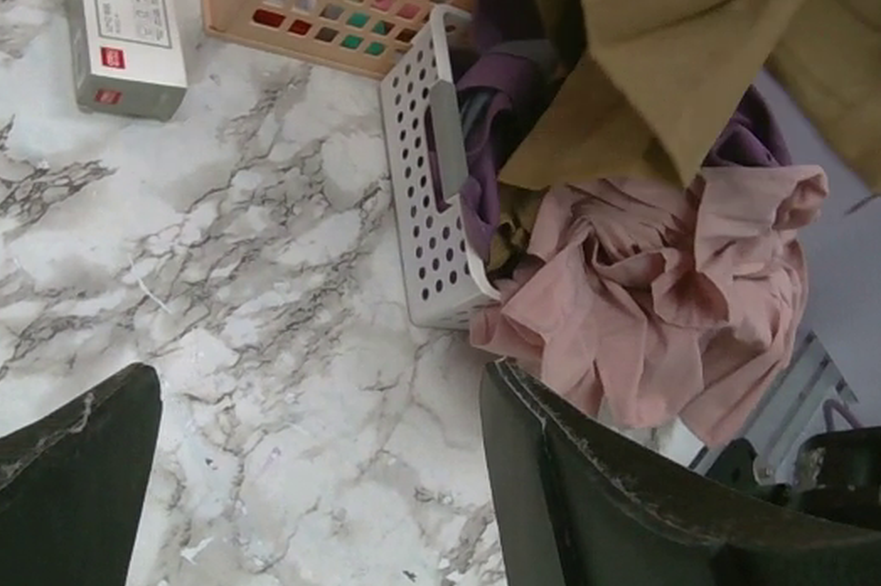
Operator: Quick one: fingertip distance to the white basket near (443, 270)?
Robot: 0.310m
